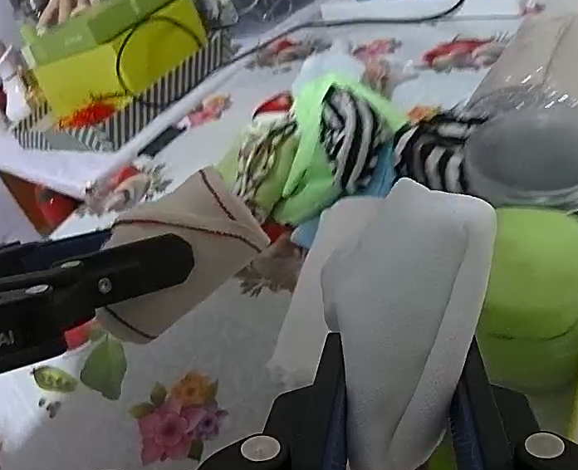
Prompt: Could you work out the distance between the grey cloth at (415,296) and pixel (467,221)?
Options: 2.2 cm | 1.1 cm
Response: 2.2 cm

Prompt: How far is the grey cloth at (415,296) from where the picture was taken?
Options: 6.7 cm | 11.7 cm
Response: 11.7 cm

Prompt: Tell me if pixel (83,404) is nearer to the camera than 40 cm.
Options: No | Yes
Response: Yes

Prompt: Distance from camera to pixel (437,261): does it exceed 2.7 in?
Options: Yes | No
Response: Yes

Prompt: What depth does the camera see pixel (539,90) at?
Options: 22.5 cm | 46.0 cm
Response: 22.5 cm

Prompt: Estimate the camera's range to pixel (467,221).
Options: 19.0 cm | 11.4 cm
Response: 11.4 cm

